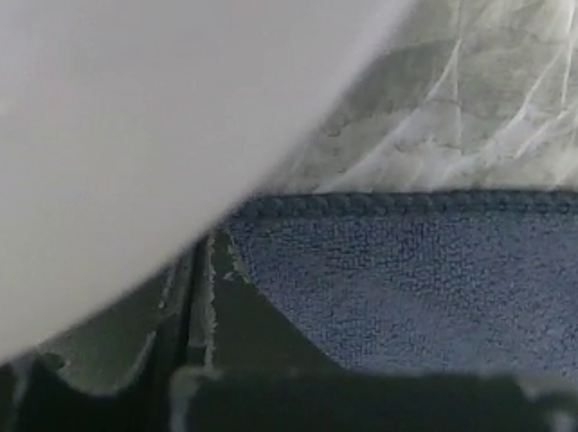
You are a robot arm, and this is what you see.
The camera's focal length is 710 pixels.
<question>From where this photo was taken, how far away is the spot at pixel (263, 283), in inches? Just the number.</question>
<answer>6.4</answer>
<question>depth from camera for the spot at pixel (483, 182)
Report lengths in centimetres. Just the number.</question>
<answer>15.8</answer>
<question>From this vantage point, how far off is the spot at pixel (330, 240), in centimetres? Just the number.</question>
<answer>16.0</answer>
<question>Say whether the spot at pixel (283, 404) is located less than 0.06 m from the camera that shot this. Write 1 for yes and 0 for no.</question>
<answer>1</answer>
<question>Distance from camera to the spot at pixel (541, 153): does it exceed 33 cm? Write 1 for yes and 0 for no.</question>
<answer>0</answer>
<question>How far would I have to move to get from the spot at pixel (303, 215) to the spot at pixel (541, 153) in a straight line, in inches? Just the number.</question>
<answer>2.1</answer>
